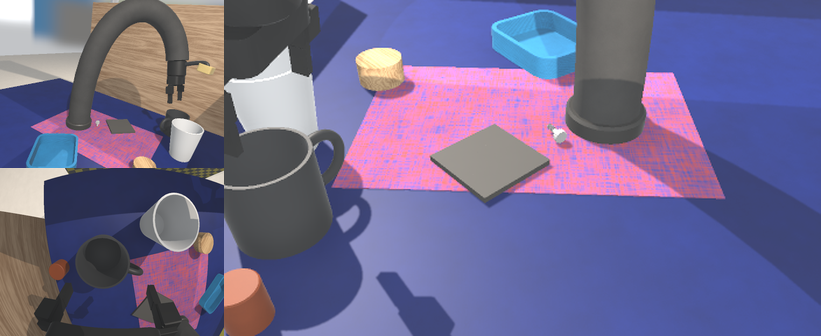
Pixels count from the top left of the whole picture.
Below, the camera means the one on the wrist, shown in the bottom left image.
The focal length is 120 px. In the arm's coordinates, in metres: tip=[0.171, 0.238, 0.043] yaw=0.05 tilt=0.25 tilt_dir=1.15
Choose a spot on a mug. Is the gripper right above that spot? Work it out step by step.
Mug: at (104, 262)
Going straight down, the gripper lands at: (106, 262)
Offset right in the picture ~ -0.005 m
Offset up in the picture ~ 0.001 m
Picture right, in the arm's axes = (cos(yaw), sin(yaw)) = (cos(0.05), sin(0.05)) = (0.999, 0.050)
Picture up, in the arm's axes = (-sin(yaw), cos(yaw)) = (-0.050, 0.999)
Move = offset right * picture right + offset up * picture up = -0.005 * (0.999, 0.050) + 0.001 * (-0.050, 0.999) = (-0.005, 0.001) m
Target = tip + move = (0.171, 0.238) + (-0.005, 0.001) = (0.166, 0.239) m
Distance to move = sqrt((-0.005)**2 + 0.001**2) = 0.005 m
Lined up (within 0.02 m)? 0.005 < 0.02, so yes
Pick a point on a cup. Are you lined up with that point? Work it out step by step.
Cup: at (171, 222)
Going straight down, the gripper lands at: (106, 262)
Offset right in the picture ~ 0.130 m
Offset up in the picture ~ 0.087 m
Picture right, in the arm's axes = (cos(yaw), sin(yaw)) = (cos(0.05), sin(0.05)) = (0.999, 0.050)
Picture up, in the arm's axes = (-sin(yaw), cos(yaw)) = (-0.050, 0.999)
Move = offset right * picture right + offset up * picture up = 0.130 * (0.999, 0.050) + 0.087 * (-0.050, 0.999) = (0.126, 0.093) m
Target = tip + move = (0.171, 0.238) + (0.126, 0.093) = (0.297, 0.331) m
Distance to move = sqrt(0.126**2 + 0.093**2) = 0.157 m
Lined up (within 0.02 m)? 0.157 >= 0.02, so no
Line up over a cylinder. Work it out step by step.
Cylinder: at (59, 269)
Going straight down, the gripper lands at: (106, 262)
Offset right in the picture ~ -0.092 m
Offset up in the picture ~ -0.004 m
Picture right, in the arm's axes = (cos(yaw), sin(yaw)) = (cos(0.05), sin(0.05)) = (0.999, 0.050)
Picture up, in the arm's axes = (-sin(yaw), cos(yaw)) = (-0.050, 0.999)
Move = offset right * picture right + offset up * picture up = -0.092 * (0.999, 0.050) + (-0.004) * (-0.050, 0.999) = (-0.092, -0.009) m
Target = tip + move = (0.171, 0.238) + (-0.092, -0.009) = (0.079, 0.229) m
Distance to move = sqrt((-0.092)**2 + (-0.009)**2) = 0.092 m
Lined up already (within 0.02 m)? 0.092 >= 0.02, so no
